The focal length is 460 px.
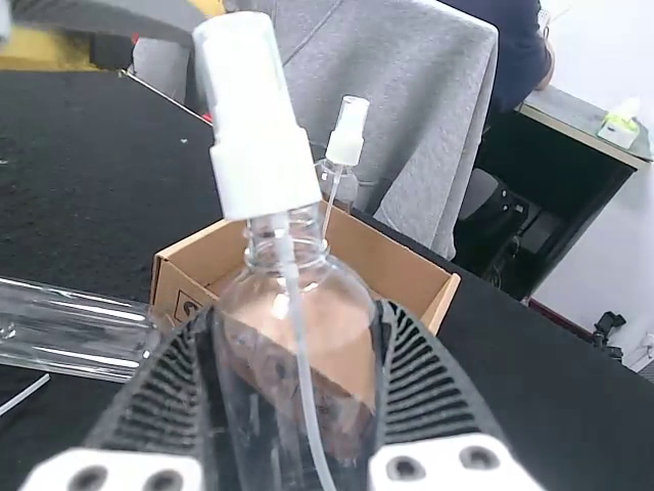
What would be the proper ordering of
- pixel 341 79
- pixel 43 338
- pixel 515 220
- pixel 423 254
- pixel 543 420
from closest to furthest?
pixel 43 338 < pixel 543 420 < pixel 423 254 < pixel 341 79 < pixel 515 220

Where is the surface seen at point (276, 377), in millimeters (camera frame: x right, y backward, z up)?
(-10, -105, -31)

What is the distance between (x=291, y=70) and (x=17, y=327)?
478 mm

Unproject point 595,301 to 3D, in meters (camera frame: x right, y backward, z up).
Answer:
(0.849, -1.439, -0.187)

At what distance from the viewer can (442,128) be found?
1.880 feet

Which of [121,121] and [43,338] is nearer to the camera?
[43,338]

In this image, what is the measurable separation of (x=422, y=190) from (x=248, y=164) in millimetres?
515

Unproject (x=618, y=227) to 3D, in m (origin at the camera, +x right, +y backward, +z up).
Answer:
(0.865, -1.350, 0.037)

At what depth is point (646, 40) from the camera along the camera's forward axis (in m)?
1.384

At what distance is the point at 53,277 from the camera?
294mm

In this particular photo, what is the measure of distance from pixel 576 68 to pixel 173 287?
63.85 inches

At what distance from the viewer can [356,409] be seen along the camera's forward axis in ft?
0.357

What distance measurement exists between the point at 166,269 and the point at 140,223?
0.375ft

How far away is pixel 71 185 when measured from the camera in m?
0.372

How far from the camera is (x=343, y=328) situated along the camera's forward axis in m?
0.108

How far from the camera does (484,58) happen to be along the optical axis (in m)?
0.544

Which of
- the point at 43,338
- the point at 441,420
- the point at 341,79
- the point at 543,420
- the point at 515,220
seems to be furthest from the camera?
the point at 515,220

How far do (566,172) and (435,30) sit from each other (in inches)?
39.91

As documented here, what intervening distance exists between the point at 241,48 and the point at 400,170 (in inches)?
21.32

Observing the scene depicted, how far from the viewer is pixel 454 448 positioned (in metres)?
0.079

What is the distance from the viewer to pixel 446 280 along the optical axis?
35.8 centimetres

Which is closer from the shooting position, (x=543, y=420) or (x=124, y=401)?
(x=124, y=401)

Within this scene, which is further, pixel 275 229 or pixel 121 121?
pixel 121 121
